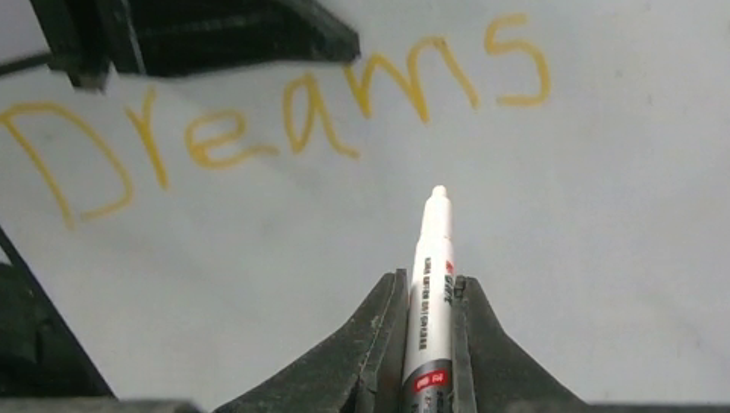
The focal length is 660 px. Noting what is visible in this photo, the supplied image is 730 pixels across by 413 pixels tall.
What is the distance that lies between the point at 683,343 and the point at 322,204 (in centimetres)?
19.9

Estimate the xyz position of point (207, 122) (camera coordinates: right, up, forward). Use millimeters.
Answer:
(-65, 35, 288)

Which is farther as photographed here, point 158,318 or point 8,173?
point 158,318

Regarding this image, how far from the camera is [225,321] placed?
1.115 feet

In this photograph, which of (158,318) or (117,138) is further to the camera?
(158,318)

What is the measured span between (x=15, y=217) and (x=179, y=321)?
0.086 meters

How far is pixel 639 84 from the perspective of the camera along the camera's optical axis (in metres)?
0.261

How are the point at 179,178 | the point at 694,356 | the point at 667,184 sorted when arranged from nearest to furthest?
the point at 667,184 < the point at 179,178 < the point at 694,356

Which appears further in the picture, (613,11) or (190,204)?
(190,204)

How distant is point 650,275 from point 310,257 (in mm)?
164

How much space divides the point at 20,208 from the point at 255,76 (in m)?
0.128

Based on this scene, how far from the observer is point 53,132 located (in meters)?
0.297

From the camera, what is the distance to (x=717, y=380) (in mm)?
333

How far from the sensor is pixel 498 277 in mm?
312

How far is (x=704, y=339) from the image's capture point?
0.321m

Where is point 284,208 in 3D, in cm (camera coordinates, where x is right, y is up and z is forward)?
(-3.5, -0.1, 30.5)

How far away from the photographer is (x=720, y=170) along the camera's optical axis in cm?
27.5

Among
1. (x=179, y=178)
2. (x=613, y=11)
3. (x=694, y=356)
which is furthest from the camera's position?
(x=694, y=356)

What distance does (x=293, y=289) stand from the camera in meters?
0.326

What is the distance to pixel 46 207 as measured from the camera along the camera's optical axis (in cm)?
31.5

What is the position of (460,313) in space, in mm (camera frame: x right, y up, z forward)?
(17, -19, 116)

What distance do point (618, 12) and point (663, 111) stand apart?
0.048 metres

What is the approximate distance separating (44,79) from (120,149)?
0.039m
